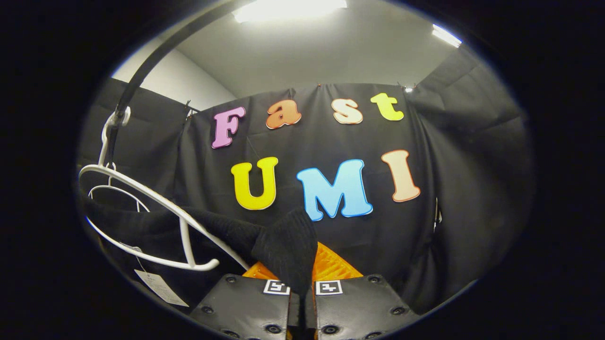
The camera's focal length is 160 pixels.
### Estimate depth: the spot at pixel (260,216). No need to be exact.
72cm

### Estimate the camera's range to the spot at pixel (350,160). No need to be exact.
72cm

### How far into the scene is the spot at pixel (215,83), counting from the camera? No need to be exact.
184cm

